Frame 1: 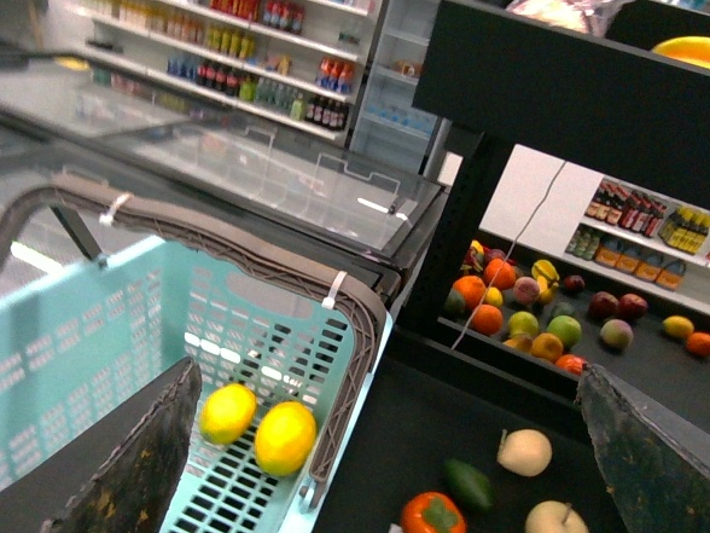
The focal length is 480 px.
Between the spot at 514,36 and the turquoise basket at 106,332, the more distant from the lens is the turquoise basket at 106,332.
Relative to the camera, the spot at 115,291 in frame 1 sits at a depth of 18 inches.
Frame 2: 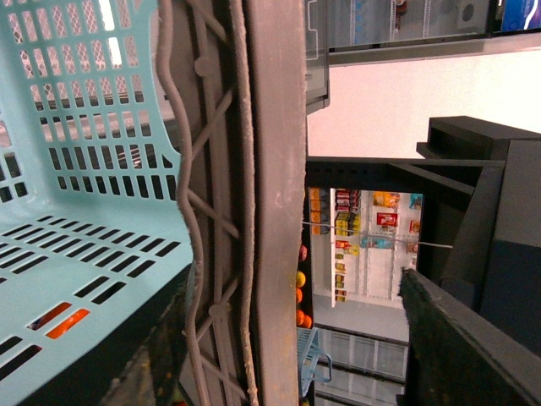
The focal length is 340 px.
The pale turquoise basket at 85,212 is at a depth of 13 inches.
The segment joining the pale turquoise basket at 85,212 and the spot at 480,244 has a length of 15 inches.
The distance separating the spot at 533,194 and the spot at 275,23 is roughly 14 inches.
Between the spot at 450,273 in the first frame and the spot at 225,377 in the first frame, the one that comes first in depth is the spot at 225,377 in the first frame.
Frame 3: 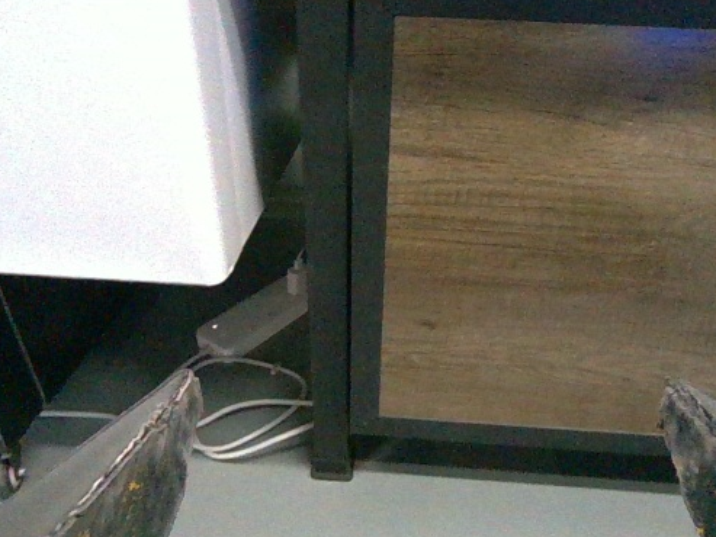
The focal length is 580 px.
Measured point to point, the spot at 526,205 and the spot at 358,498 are 16 inches apart.
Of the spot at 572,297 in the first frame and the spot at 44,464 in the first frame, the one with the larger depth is the spot at 572,297 in the first frame.
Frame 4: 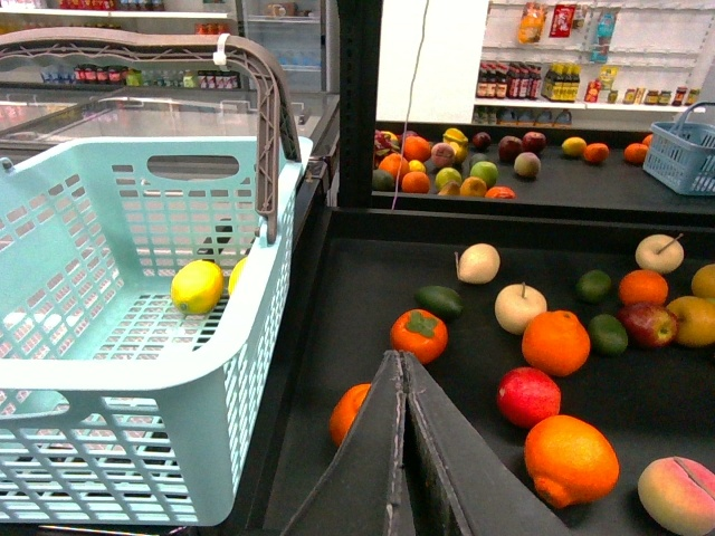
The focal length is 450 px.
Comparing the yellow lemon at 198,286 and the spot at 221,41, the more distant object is the yellow lemon at 198,286.
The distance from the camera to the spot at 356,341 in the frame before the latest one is 23 inches.
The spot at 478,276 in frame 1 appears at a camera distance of 57 inches.
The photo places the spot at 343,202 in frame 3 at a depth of 19 inches.
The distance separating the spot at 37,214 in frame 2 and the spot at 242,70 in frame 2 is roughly 13 inches.
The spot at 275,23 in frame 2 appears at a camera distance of 3 inches.
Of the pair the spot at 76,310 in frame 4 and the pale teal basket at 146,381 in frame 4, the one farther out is the spot at 76,310 in frame 4.
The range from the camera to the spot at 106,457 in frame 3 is 3 inches.
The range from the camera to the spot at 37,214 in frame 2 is 13 inches.
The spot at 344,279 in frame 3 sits 21 inches from the camera.
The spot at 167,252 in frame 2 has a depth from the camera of 10 inches.
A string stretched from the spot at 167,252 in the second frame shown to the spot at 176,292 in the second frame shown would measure 7 inches.
